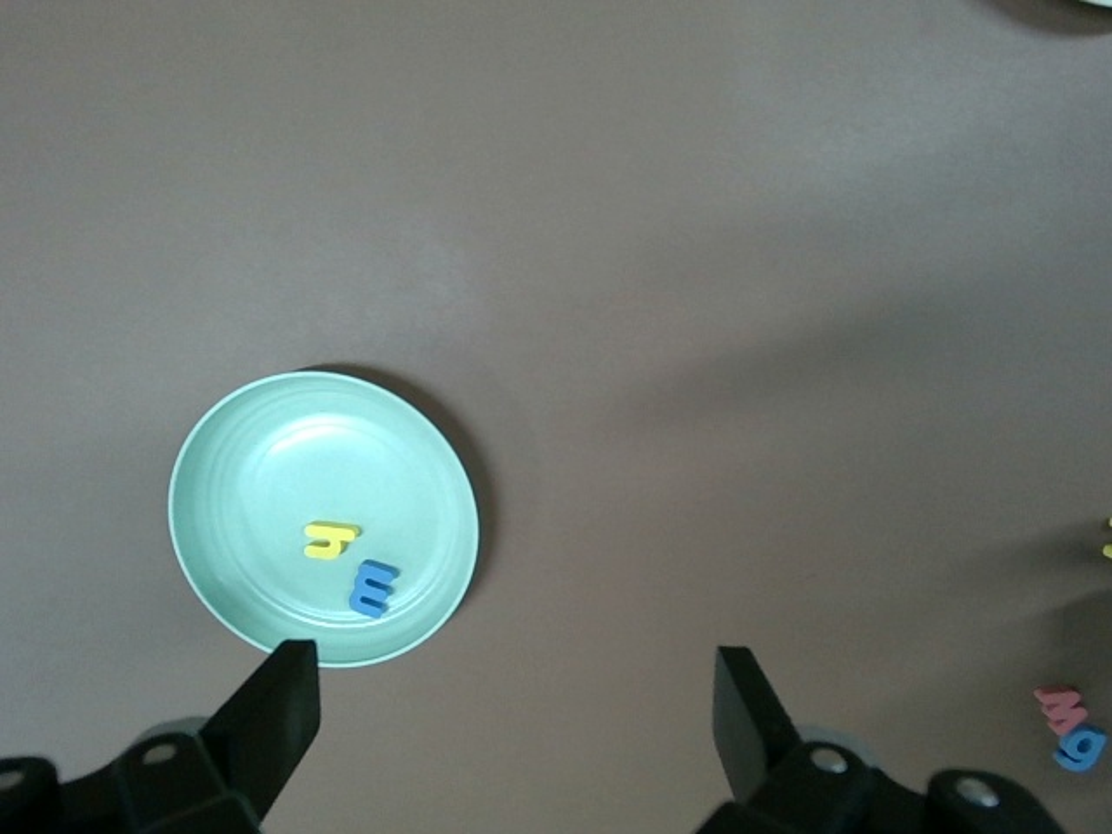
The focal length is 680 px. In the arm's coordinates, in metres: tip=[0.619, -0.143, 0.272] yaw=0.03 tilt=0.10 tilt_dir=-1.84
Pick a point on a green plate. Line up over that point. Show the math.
Green plate: at (261, 452)
Going straight down, the gripper lands at: (557, 442)
Offset right in the picture ≈ -0.193 m
Offset up in the picture ≈ -0.002 m
Picture right, in the arm's axes = (cos(yaw), sin(yaw)) = (cos(0.03), sin(0.03)) = (1.000, 0.030)
Picture up, in the arm's axes = (-sin(yaw), cos(yaw)) = (-0.030, 1.000)
Move = offset right × picture right + offset up × picture up = -0.193 × (1.000, 0.030) + (-0.002) × (-0.030, 1.000) = (-0.193, -0.008) m
New position = tip + move = (0.619, -0.143) + (-0.193, -0.008) = (0.426, -0.151) m
Distance to move = √((-0.193)² + (-0.008)²) = 0.193 m
Lined up before the move (within 0.02 m)? 0.193 ≥ 0.02, so no
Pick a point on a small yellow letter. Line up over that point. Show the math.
Small yellow letter: at (329, 541)
Going straight down, the gripper lands at: (557, 442)
Offset right in the picture ≈ -0.155 m
Offset up in the picture ≈ -0.063 m
Picture right, in the arm's axes = (cos(yaw), sin(yaw)) = (cos(0.03), sin(0.03)) = (1.000, 0.030)
Picture up, in the arm's axes = (-sin(yaw), cos(yaw)) = (-0.030, 1.000)
Move = offset right × picture right + offset up × picture up = -0.155 × (1.000, 0.030) + (-0.063) × (-0.030, 1.000) = (-0.153, -0.068) m
New position = tip + move = (0.619, -0.143) + (-0.153, -0.068) = (0.466, -0.211) m
Distance to move = √((-0.153)² + (-0.068)²) = 0.167 m
Lined up before the move (within 0.02 m)? 0.167 ≥ 0.02, so no
